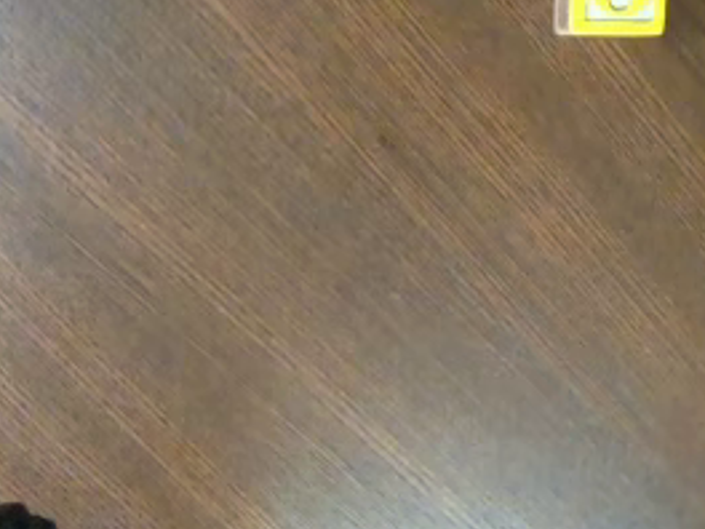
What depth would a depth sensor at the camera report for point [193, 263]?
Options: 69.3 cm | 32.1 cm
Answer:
32.1 cm
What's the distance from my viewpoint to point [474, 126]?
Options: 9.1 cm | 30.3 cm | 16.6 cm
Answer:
30.3 cm
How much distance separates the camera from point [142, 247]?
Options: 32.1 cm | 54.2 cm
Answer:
32.1 cm
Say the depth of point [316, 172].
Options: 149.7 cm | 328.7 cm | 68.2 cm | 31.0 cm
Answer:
31.0 cm
